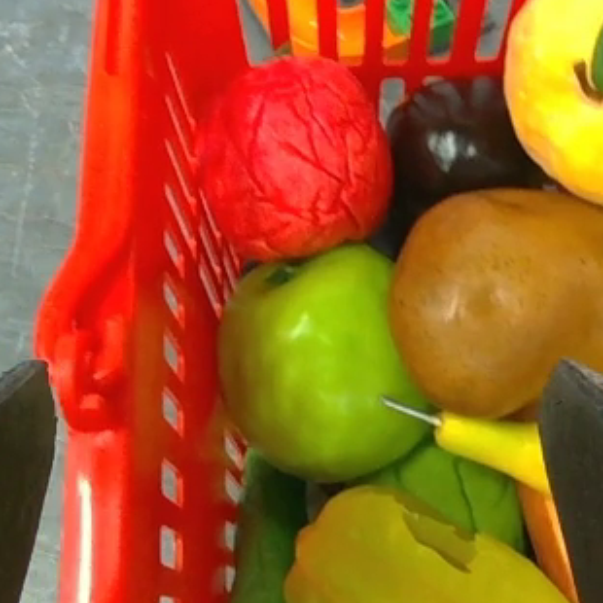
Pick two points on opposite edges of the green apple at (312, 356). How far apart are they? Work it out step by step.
True span ≈ 7.2 cm
Endpoints: (290, 263), (343, 480)
Apparent span = √((343 - 290)² + (480 - 263)²) = 223 px
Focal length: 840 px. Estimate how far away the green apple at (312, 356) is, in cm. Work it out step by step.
Depth = focal length · true span / apparent span = 840 · 7.2 / 223 = 27.1 cm
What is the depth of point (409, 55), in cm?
29.7
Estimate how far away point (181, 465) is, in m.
0.223
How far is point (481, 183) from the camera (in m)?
0.278
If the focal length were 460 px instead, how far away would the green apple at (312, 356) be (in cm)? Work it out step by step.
Depth = focal length · true span / apparent span = 460 · 7.2 / 223 = 14.9 cm
